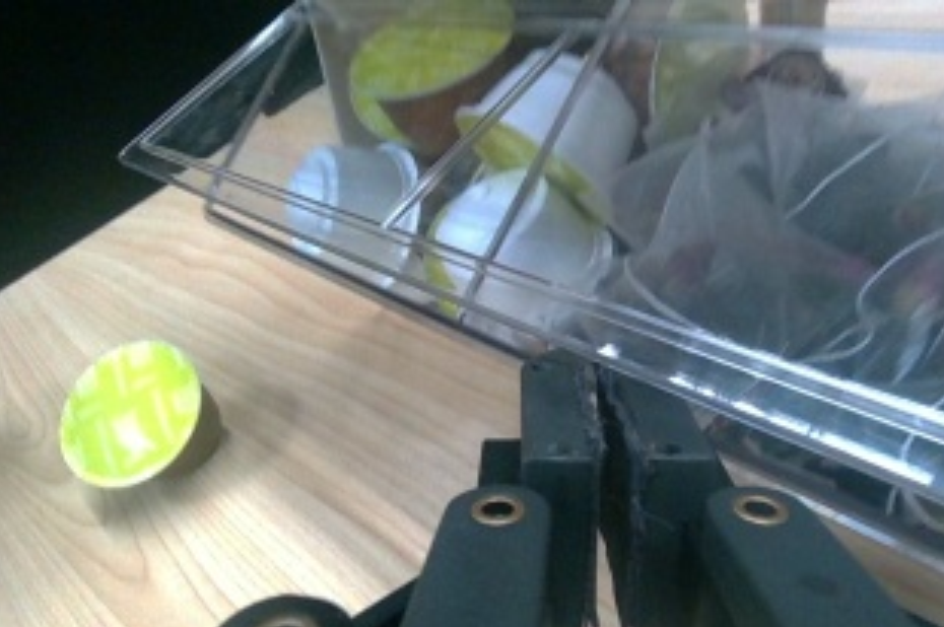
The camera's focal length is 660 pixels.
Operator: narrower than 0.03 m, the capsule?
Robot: no
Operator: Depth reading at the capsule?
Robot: 0.230 m
